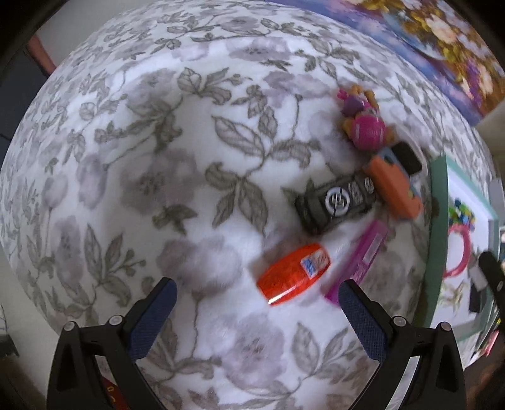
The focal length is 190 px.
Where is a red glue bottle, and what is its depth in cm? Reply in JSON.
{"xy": [293, 272], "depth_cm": 12.0}
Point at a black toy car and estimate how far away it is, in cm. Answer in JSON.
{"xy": [335, 203], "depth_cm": 12.9}
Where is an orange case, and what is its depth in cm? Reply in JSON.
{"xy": [395, 186], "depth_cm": 12.7}
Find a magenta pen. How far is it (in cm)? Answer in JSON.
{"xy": [363, 258], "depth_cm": 13.5}
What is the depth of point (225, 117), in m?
0.148
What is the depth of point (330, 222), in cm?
12.8
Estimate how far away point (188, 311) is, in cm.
12.7
